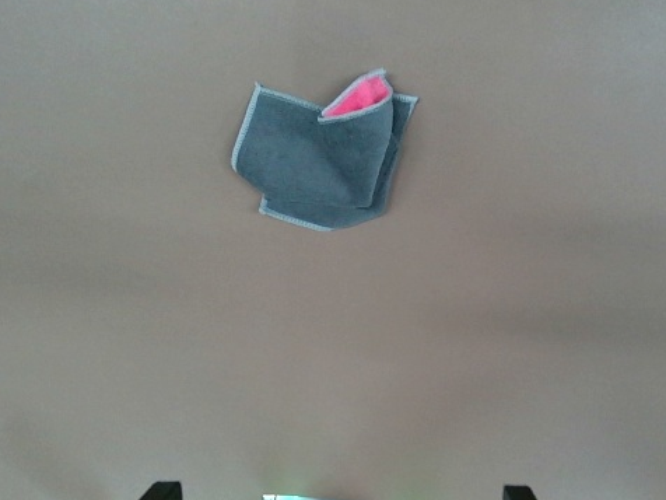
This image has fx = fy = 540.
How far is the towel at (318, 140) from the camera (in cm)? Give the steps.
Physical size ≈ 15.6 cm
Endpoints: (243, 119), (395, 163)
Size in pixels = sqrt((395 - 243)^2 + (163 - 119)^2) = 158 px
Depth = focal length * physical size / size in pixels = 540 * 15.6 / 158 = 53.3 cm
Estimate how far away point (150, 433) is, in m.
0.691
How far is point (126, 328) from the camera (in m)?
0.631
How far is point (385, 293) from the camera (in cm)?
61.3
